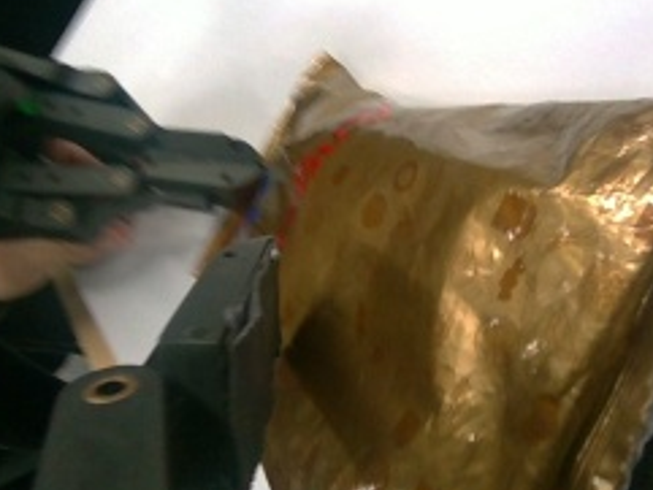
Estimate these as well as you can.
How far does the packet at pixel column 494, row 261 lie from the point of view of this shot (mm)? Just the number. 90
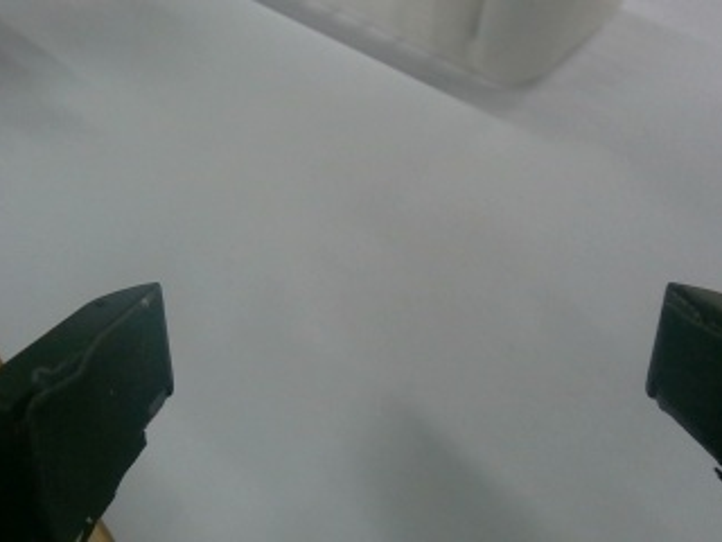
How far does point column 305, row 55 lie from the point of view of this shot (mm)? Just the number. 272
